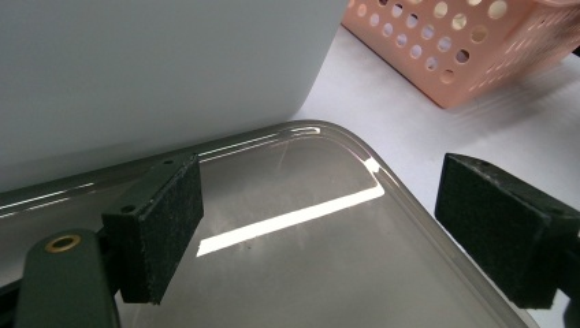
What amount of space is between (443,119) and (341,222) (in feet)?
0.43

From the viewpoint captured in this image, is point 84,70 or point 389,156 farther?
point 389,156

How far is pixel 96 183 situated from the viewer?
0.12 metres

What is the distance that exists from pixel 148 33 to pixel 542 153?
0.27m

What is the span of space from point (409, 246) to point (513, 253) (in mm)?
68

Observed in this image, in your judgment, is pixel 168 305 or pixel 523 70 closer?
pixel 168 305

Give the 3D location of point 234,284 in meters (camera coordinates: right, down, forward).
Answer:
(-0.020, 0.044, 0.108)

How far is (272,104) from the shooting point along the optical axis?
0.14 meters

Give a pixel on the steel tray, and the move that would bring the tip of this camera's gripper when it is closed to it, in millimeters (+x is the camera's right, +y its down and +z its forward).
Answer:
(409, 205), offset (52, 14, 38)

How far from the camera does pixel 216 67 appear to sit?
0.10m

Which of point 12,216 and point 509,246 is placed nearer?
point 509,246

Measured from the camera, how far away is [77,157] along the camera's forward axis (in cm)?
10.6

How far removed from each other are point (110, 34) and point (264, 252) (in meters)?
0.09

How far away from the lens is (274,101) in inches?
5.60

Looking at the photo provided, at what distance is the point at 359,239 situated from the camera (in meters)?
0.13

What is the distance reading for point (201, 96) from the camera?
4.45 inches

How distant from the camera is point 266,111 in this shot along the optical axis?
0.475 feet

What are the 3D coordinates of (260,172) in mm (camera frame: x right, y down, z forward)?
(-14, 4, 140)
